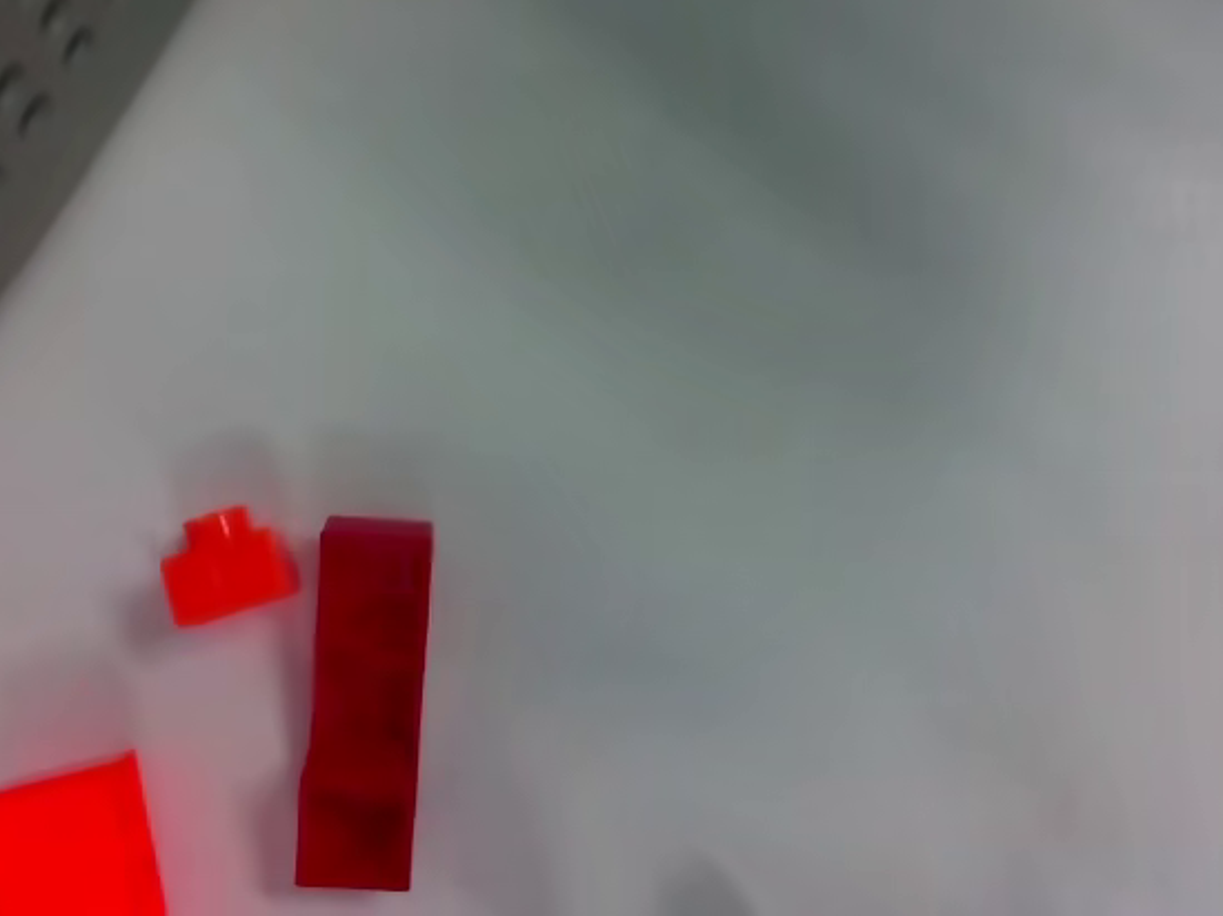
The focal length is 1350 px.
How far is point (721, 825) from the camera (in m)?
0.19
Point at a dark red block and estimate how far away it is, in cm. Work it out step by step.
Pixel: (374, 563)
Edges: (315, 701), (421, 708)
Span in pixels = sqrt((421 - 315)^2 + (708 - 701)^2) = 106 px
Physical span ≈ 1.5 cm
Distance from the camera = focal length * physical span / span in pixels = 1350 * 1.5 / 106 = 19.1 cm
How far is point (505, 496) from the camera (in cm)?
19.8
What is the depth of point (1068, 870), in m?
0.19
